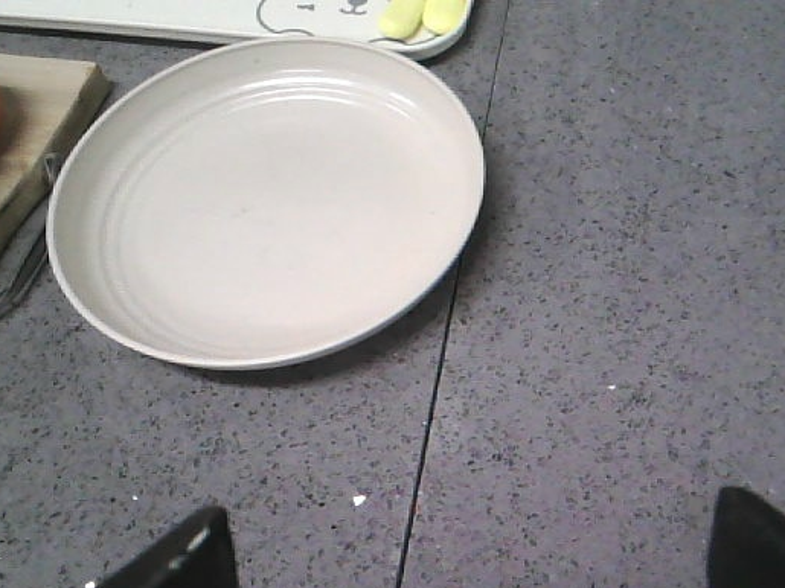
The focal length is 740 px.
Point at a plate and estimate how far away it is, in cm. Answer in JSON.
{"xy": [264, 198], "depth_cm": 36.4}
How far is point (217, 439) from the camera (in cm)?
29.9
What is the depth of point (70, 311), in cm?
34.2
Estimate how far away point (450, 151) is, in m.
0.355
